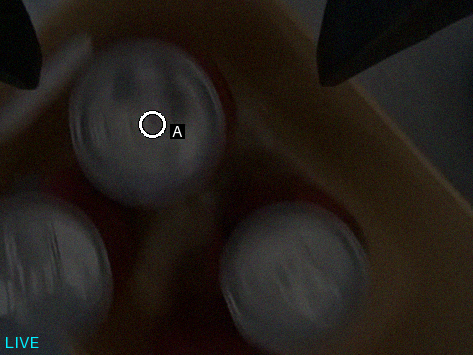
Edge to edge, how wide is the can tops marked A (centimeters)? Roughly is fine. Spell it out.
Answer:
six centimetres
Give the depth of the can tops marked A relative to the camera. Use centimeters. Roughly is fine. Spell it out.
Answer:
fifteen centimetres
